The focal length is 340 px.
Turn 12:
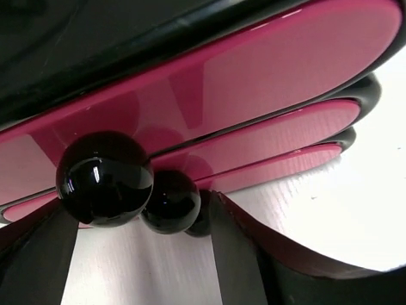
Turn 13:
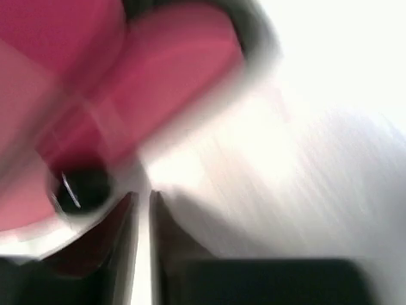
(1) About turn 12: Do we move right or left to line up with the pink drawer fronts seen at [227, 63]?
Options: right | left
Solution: right
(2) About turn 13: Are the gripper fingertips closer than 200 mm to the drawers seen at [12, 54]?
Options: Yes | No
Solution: Yes
